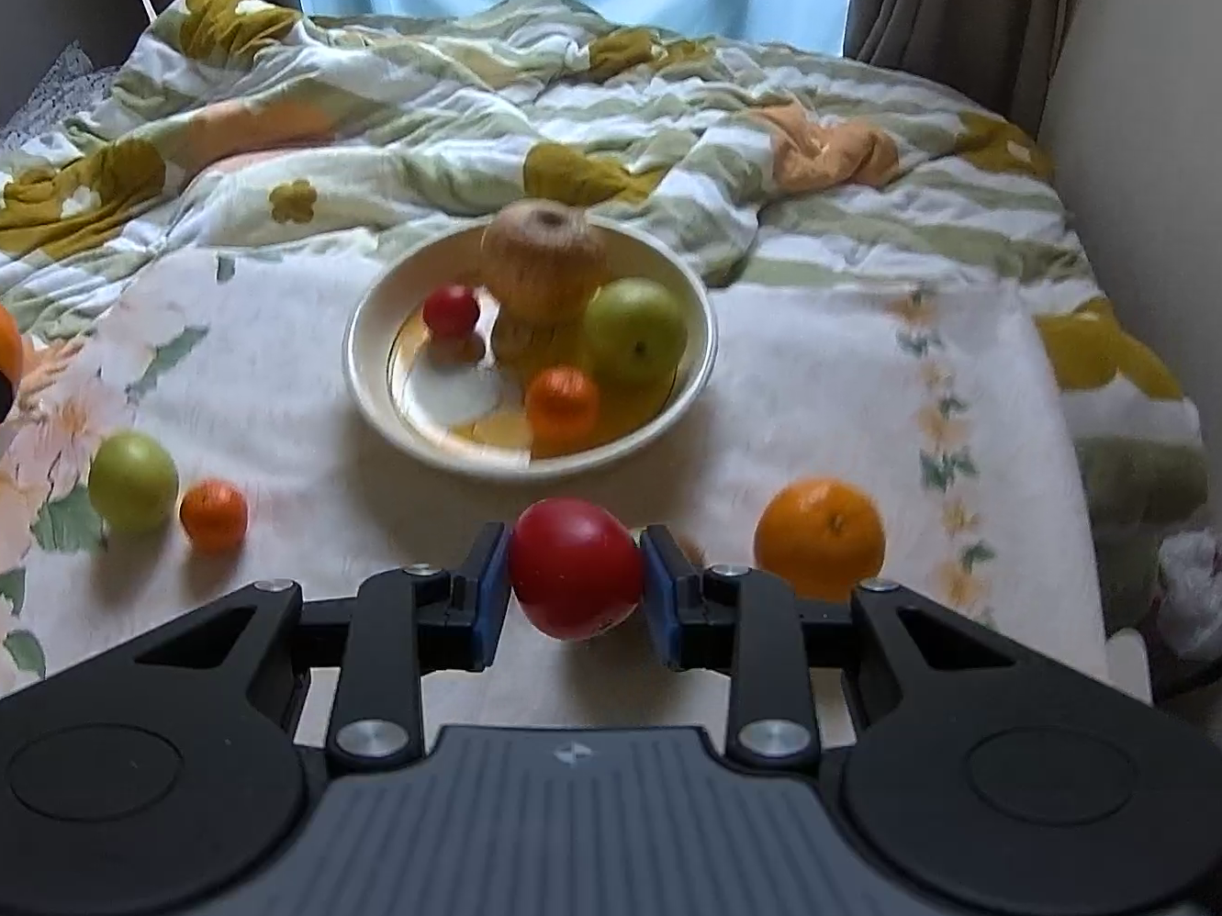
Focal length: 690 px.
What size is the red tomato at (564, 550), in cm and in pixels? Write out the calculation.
True size ≈ 2.9 cm
Edges: (537, 503), (608, 627)
Size in the image = √((608 − 537)² + (627 − 503)²) = 143 px
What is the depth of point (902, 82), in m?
1.055
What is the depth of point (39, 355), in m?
0.668
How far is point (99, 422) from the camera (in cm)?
35.5
